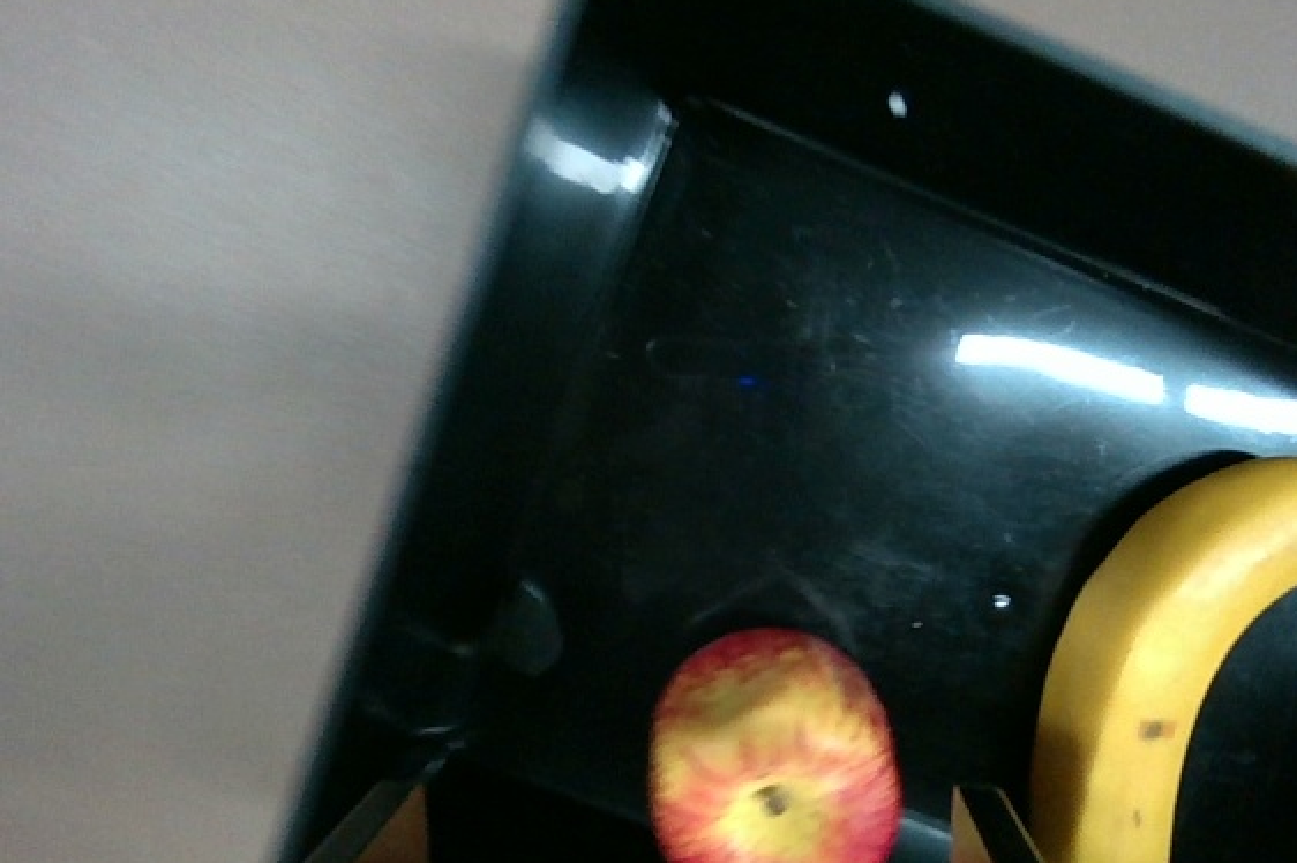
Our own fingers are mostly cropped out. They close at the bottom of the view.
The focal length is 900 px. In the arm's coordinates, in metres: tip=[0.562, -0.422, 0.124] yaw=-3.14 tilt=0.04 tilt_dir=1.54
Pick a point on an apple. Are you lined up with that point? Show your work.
Apple: pixel (774, 776)
Spot straight below the gripper: (706, 704)
Offset right in the picture ≈ 0.017 m
Offset up in the picture ≈ -0.015 m
Picture right, in the arm's axes = (cos(yaw), sin(yaw)) = (cos(-3.14), sin(-3.14)) = (-1.000, -0.002)
Picture up, in the arm's axes = (-sin(yaw), cos(yaw)) = (0.002, -1.000)
Move = offset right × picture right + offset up × picture up = 0.017 × (-1.000, -0.002) + (-0.015) × (0.002, -1.000) = (-0.017, 0.015) m
Target = tip + move = (0.562, -0.422) + (-0.017, 0.015) = (0.545, -0.407) m
Length of the move = √((-0.017)² + 0.015²) = 0.023 m
Lined up (within 0.02 m)? 0.023 ≥ 0.02, so no
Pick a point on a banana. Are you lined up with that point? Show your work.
Banana: pixel (1155, 649)
Spot straight below the gripper: (706, 704)
Offset right in the picture ≈ 0.122 m
Offset up in the picture ≈ 0.008 m
Picture right, in the arm's axes = (cos(yaw), sin(yaw)) = (cos(-3.14), sin(-3.14)) = (-1.000, -0.002)
Picture up, in the arm's axes = (-sin(yaw), cos(yaw)) = (0.002, -1.000)
Move = offset right × picture right + offset up × picture up = 0.122 × (-1.000, -0.002) + 0.008 × (0.002, -1.000) = (-0.122, -0.008) m
Target = tip + move = (0.562, -0.422) + (-0.122, -0.008) = (0.440, -0.430) m
Length of the move = √((-0.122)² + (-0.008)²) = 0.122 m
Lined up (within 0.02 m)? 0.122 ≥ 0.02, so no
